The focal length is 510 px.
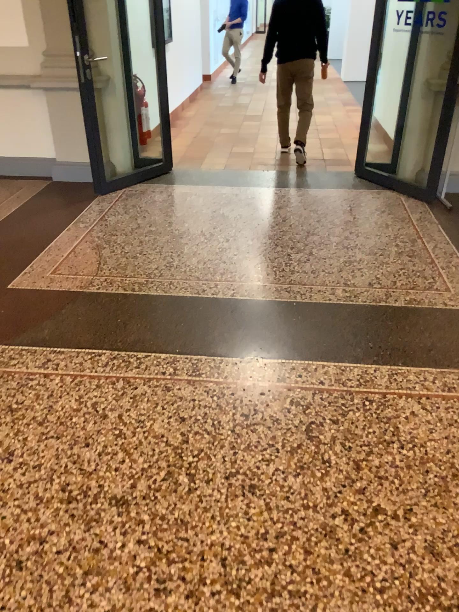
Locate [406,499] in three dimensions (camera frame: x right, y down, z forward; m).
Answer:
(0.59, 0.67, 1.68)

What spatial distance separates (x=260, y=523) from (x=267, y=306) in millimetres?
1343

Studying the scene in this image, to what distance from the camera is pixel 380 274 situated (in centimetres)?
308

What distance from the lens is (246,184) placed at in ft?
15.0

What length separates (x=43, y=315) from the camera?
2689 millimetres

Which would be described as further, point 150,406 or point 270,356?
point 270,356

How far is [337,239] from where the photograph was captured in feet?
11.6

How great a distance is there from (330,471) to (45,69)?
4.15m

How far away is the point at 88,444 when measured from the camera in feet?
6.21

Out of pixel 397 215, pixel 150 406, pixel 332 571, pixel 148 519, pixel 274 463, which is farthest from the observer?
pixel 397 215

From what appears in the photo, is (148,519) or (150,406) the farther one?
(150,406)

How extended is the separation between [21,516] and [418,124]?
416cm

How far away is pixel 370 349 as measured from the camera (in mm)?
2418

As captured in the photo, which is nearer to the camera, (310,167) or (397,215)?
(397,215)

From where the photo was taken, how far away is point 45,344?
8.07 ft

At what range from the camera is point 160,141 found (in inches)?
188

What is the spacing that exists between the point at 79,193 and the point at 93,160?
0.33m

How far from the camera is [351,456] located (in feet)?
6.04

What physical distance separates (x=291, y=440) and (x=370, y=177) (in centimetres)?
341

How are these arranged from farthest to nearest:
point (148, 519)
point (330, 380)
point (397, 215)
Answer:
point (397, 215), point (330, 380), point (148, 519)

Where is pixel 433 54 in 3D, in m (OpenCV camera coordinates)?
(1.63, -1.95, 4.03)

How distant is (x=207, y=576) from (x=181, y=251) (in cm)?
223

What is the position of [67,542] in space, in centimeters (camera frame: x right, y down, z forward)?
(-50, 75, 155)
